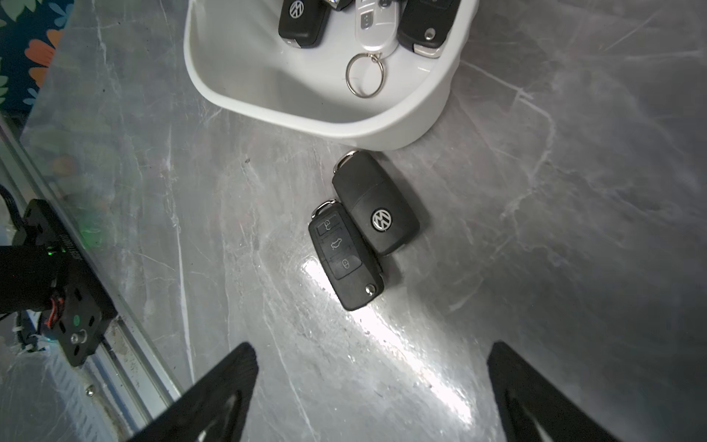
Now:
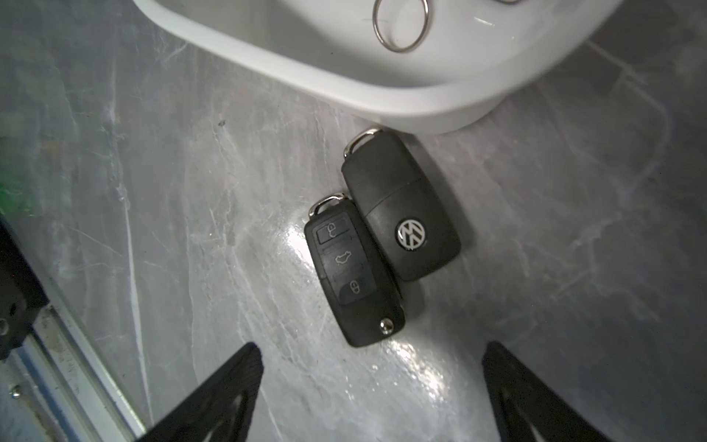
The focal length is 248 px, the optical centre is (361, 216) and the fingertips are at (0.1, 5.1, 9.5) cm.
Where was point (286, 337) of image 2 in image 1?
[300, 317]
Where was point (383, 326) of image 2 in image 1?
[368, 291]
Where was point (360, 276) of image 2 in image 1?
[349, 255]
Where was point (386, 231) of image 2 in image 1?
[364, 220]
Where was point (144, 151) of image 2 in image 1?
[191, 187]
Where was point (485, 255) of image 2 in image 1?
[440, 233]
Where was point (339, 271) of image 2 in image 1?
[334, 254]
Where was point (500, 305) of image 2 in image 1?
[456, 269]
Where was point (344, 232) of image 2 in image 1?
[336, 225]
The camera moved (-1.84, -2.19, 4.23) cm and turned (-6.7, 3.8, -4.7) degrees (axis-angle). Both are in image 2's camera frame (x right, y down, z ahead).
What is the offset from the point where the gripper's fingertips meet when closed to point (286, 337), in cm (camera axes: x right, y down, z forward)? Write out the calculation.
Same point in image 1: (300, 317)
Lens distortion: small
Without the rotation = (300, 317) rotated by (6.7, -3.8, 4.7) degrees = (278, 280)
Parallax in y = 280 - 337 = -57 px
Pixels from centre = 280 - 216 = 64 px
Depth = (focal length * move down - pixels from centre * move ahead) / parallax = (248 * (-2.19) - 64 * 4.23) / (-57) = (-543.12 - 270.72) / (-57) = -813.84 / (-57) = 14.3 cm
Right of the camera ≈ -4.3 cm
Down from the camera ≈ 6.6 cm
From the fingertips = (right, down, depth) - fingertips = (-4.3, 6.6, 14.3) - (0.1, 5.1, 9.5) = (-4.4, 1.5, 4.8) cm
If I closed now, would that point be between the fingertips? no
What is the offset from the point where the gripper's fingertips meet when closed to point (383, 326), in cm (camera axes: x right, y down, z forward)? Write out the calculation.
Same point in image 1: (368, 291)
Lens distortion: small
Without the rotation = (368, 291) rotated by (6.7, -3.8, 4.7) degrees = (347, 260)
Parallax in y = 260 - 326 = -66 px
Pixels from centre = 260 - 216 = 44 px
Depth = (focal length * move down - pixels from centre * move ahead) / parallax = (248 * (-2.19) - 44 * 4.23) / (-66) = (-543.12 - 186.12) / (-66) = -729.24 / (-66) = 11.0 cm
Right of the camera ≈ 1.0 cm
Down from the camera ≈ 4.6 cm
From the fingertips = (right, down, depth) - fingertips = (1.0, 4.6, 11.0) - (0.1, 5.1, 9.5) = (0.9, -0.5, 1.5) cm
If I closed now, would that point be between the fingertips? no
